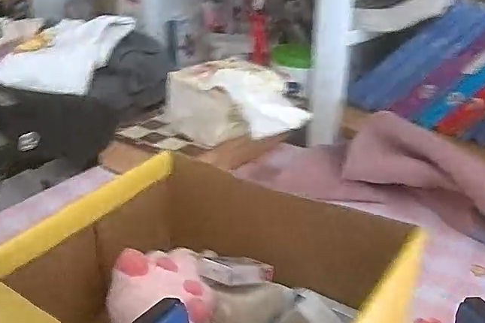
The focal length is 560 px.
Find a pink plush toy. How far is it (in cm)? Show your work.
Position in the image: (143, 279)
Edge pixels: (111, 280), (215, 306)
Span in the image = √((215 - 111)² + (306 - 280)²) = 107 px
Real span ≈ 8.0 cm
Depth = focal length · real span / span in the image = 560 · 8.0 / 107 = 41.9 cm
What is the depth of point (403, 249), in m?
0.378
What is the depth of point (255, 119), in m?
0.596
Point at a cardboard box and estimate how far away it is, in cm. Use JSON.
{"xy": [43, 285], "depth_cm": 37.8}
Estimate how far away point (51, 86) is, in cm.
78.6
